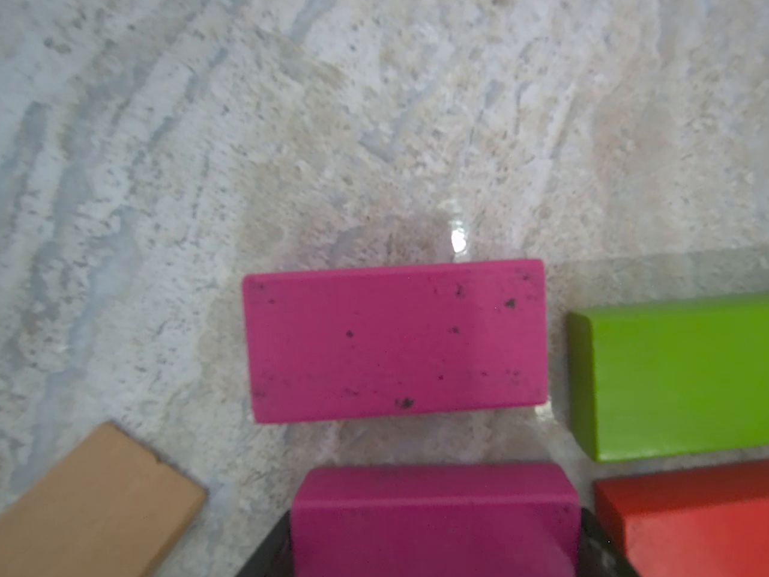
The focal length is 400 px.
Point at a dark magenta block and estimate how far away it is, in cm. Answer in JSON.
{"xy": [434, 565], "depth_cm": 8.3}
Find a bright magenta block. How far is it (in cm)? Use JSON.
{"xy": [397, 341], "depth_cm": 8.1}
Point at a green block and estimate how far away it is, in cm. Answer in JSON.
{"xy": [725, 376], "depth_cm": 8.5}
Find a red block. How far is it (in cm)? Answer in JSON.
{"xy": [744, 544], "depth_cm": 8.8}
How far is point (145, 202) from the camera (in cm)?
9.1
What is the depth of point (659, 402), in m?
0.08
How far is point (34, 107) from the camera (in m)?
0.09
